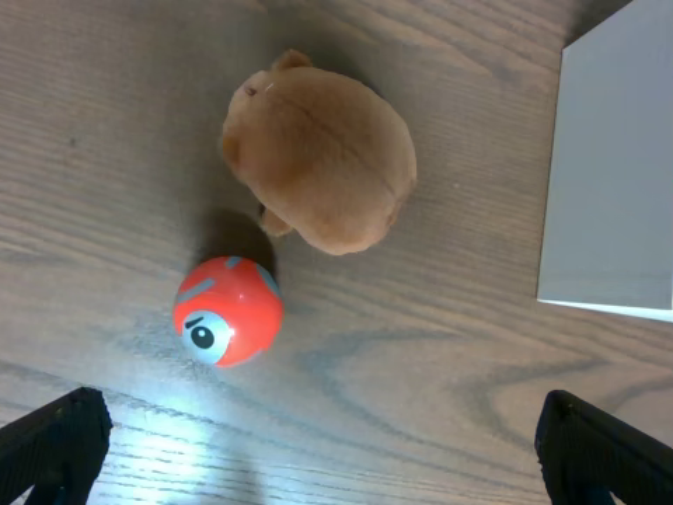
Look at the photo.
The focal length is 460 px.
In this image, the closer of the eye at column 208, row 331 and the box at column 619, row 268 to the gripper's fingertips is the eye.
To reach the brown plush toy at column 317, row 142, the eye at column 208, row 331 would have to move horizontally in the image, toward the right.
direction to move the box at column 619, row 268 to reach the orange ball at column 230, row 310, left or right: left
